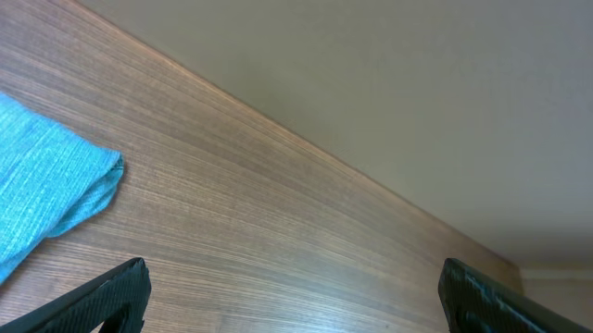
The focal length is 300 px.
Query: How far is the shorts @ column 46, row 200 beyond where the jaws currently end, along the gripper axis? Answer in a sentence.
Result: The forward offset of the shorts @ column 46, row 200 from the gripper's fingertips along the approach axis is 13.0 cm.
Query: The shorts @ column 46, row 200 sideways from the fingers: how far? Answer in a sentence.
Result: Measured sideways from the fingers, the position of the shorts @ column 46, row 200 is 20.0 cm left.
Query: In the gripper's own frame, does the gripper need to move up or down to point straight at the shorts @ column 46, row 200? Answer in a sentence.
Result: In gripper coordinates, pointing straight at the shorts @ column 46, row 200 requires the gripper to move down.
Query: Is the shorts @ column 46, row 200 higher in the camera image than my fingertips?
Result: Yes.
